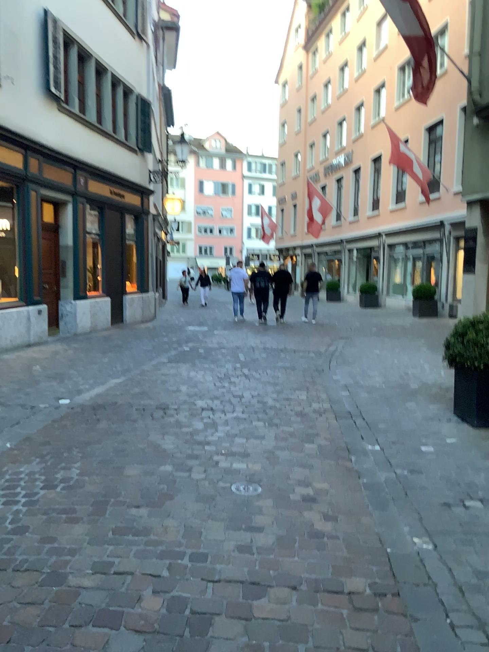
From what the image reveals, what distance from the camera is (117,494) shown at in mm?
3156

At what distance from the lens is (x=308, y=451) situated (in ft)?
13.4

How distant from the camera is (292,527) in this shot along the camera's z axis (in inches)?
111

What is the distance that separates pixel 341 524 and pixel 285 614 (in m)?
0.89

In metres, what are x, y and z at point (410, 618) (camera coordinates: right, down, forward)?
(0.65, 1.16, 2.11)

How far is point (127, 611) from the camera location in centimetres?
204

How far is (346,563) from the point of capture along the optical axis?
2484mm

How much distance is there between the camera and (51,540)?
2611 millimetres

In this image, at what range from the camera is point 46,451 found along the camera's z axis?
158 inches

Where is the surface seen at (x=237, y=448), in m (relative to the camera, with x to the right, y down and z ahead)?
(-0.05, 0.97, 4.07)

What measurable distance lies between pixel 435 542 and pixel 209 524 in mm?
1158

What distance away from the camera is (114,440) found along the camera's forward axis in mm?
4223

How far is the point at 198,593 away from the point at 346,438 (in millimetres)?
2494

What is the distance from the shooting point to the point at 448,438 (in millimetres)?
4477

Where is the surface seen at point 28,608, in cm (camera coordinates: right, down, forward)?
(-82, 111, 207)
